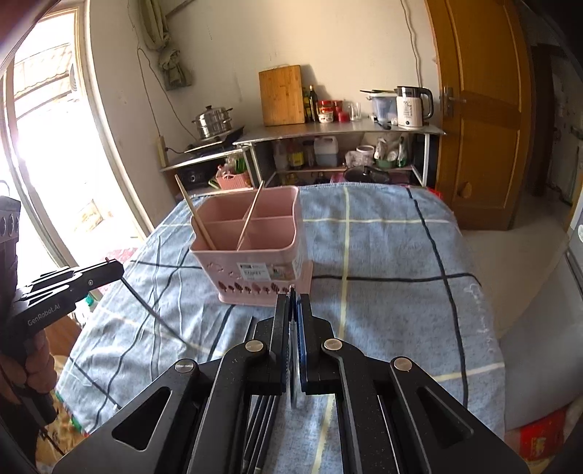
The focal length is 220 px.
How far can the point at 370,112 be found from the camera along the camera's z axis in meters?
1.287

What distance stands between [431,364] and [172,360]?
1.147 ft

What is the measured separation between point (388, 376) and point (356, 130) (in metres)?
1.209

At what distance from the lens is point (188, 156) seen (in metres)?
1.378

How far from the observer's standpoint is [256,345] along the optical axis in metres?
0.077

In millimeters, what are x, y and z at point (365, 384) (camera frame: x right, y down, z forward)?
(23, 42, 55)

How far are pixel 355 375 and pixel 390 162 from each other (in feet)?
5.075

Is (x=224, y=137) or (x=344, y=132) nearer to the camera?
(x=344, y=132)

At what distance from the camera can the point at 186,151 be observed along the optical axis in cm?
131.2

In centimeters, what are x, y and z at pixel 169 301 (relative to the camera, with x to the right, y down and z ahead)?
(-21.9, 10.3, 35.8)

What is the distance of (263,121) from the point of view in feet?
4.795

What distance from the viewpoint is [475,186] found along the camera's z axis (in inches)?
42.28

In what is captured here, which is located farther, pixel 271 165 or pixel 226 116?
pixel 271 165

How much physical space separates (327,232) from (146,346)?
39.3 cm

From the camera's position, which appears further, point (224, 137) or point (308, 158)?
point (308, 158)

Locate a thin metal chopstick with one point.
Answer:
(146, 305)

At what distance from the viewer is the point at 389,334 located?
0.246 m

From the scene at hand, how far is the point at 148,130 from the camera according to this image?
120.4 cm
